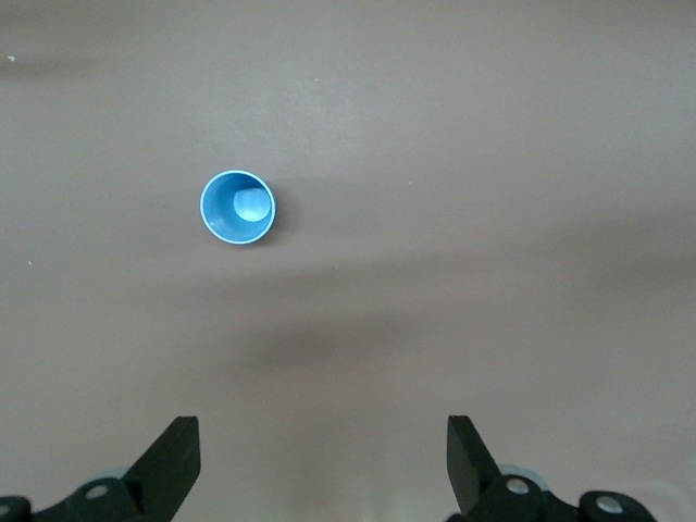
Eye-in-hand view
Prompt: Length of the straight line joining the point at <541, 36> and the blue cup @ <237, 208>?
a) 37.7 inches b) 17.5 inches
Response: b) 17.5 inches

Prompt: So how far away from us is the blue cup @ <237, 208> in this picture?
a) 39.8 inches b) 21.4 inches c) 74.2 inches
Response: b) 21.4 inches

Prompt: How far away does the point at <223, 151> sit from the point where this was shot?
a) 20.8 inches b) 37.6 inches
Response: a) 20.8 inches

